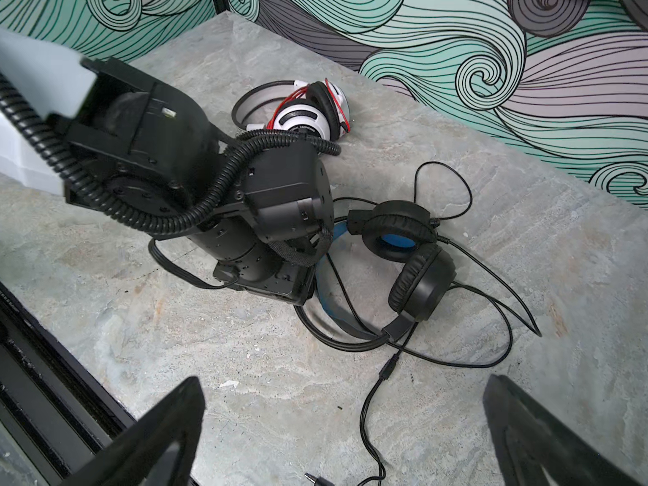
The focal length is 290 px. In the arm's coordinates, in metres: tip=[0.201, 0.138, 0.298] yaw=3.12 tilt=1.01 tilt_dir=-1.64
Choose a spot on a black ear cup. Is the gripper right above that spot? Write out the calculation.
Black ear cup: at (424, 281)
Spot straight below the gripper: (322, 406)
Error right in the picture: about 0.113 m
Error up in the picture: about 0.118 m
Picture right, in the arm's axes = (cos(yaw), sin(yaw)) = (cos(3.12), sin(3.12)) = (-1.000, 0.022)
Picture up, in the arm's axes = (-sin(yaw), cos(yaw)) = (-0.022, -1.000)
Move = error right * picture right + error up * picture up = 0.113 * (-1.000, 0.022) + 0.118 * (-0.022, -1.000) = (-0.116, -0.116) m
New position = tip + move = (0.201, 0.138) + (-0.116, -0.116) = (0.085, 0.022) m
Distance to move = sqrt((-0.116)^2 + (-0.116)^2) = 0.164 m
Lined up (within 0.02 m)? 0.164 >= 0.02, so no
